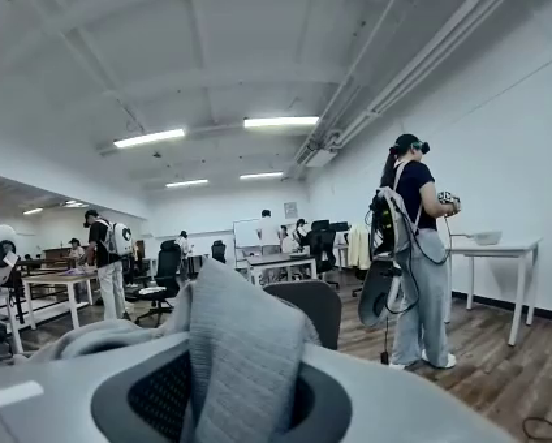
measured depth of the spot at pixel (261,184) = 622.1 centimeters
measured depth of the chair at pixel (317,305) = 85.8 centimeters
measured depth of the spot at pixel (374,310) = 124.7 centimeters
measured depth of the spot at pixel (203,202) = 569.0 centimeters
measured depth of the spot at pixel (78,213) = 432.1 centimeters
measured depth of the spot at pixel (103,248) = 176.9 centimeters
